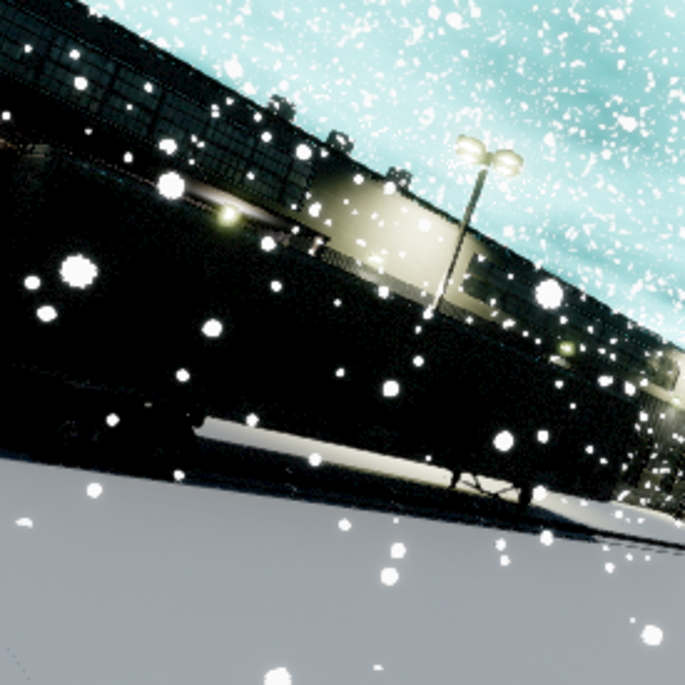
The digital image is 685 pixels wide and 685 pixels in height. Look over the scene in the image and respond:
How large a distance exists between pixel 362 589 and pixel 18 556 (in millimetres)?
3797

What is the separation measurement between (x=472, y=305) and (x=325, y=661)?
22010 mm

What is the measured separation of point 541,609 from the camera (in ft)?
37.6

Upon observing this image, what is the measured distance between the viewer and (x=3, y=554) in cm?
791

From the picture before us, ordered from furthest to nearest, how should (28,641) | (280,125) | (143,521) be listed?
(280,125) > (143,521) > (28,641)

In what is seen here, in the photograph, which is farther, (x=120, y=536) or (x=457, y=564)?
(x=457, y=564)

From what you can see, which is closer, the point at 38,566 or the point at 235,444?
the point at 38,566

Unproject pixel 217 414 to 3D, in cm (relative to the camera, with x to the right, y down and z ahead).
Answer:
(-170, 109, 1285)

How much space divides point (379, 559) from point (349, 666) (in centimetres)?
431

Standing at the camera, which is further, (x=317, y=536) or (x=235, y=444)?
(x=235, y=444)

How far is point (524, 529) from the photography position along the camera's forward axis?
1838cm

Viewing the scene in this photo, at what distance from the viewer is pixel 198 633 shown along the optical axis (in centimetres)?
723

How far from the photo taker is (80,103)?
20309mm

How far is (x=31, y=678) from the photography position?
18.9 feet

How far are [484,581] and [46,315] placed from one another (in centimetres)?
708

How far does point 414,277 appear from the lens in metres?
26.7

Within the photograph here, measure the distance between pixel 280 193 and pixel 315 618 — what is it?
1677 cm

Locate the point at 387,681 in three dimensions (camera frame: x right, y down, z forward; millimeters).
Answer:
(476, 3016, 7248)

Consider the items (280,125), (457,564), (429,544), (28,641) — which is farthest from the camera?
(280,125)

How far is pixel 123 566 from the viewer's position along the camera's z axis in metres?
8.42

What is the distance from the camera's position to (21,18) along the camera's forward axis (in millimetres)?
19318

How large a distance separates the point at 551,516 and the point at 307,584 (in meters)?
12.5

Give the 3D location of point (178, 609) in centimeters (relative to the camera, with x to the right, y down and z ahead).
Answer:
(-134, 237, 767)
